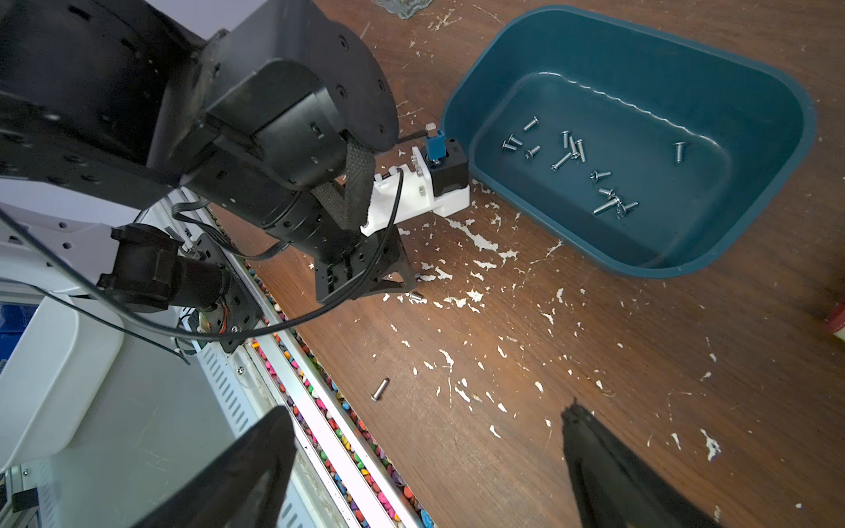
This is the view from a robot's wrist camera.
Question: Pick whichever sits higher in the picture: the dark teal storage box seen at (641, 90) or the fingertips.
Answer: the dark teal storage box seen at (641, 90)

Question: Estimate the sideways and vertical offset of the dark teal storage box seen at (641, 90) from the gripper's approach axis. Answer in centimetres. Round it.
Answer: right 20cm / up 9cm

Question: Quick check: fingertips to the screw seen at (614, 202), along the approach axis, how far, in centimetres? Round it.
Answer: approximately 20cm

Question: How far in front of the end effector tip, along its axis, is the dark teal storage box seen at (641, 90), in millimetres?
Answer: approximately 247mm

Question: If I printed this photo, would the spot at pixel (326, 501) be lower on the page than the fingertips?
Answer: yes

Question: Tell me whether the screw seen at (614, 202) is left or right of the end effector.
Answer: right

